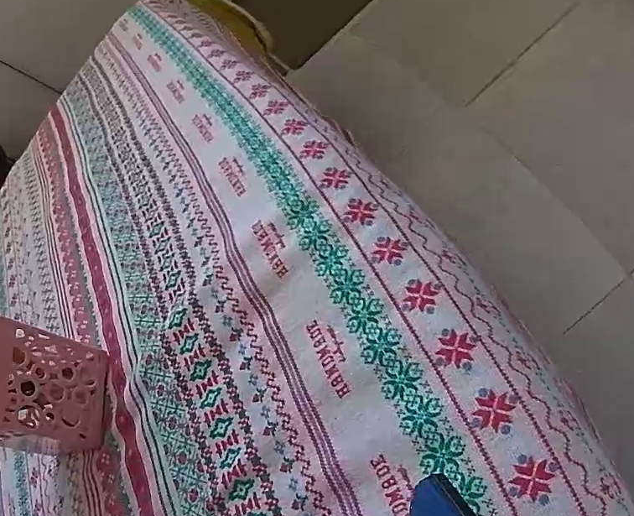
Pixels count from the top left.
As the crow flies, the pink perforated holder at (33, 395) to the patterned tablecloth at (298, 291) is 17.2 centimetres.
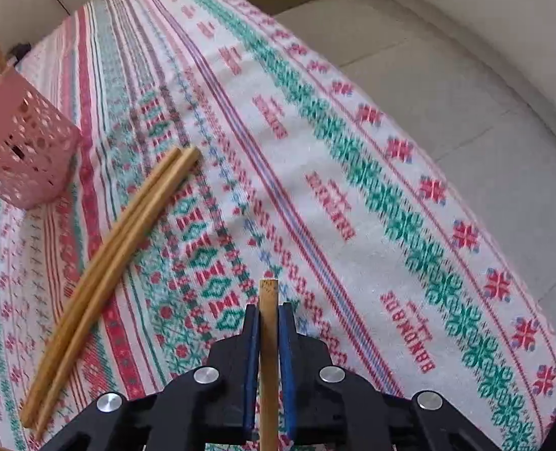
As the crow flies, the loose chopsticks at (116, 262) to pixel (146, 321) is 4.2 centimetres.
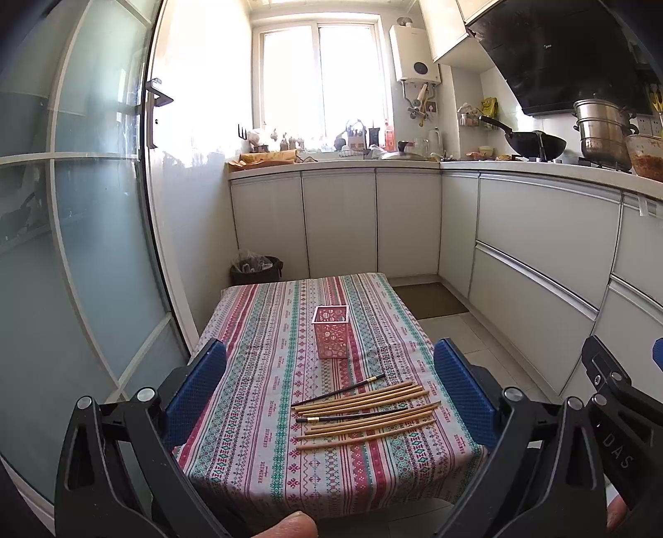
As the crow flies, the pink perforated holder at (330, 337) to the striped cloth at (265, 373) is 16.6 centimetres.
